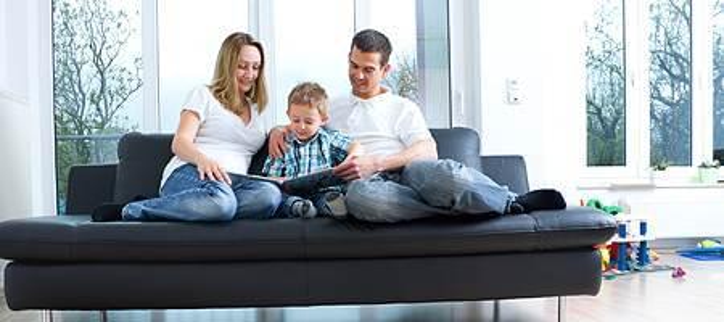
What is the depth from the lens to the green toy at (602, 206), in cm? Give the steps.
Edge pixels: (586, 200), (622, 212)
Actual span across the view ~ 18.3 cm
Span in the image = sqrt((622 - 586)**2 + (212 - 200)**2) = 38 px
Focal length ~ 720 px
Distance = focal length * actual span / span in the image = 720 * 18.3 / 38 = 346.7 cm
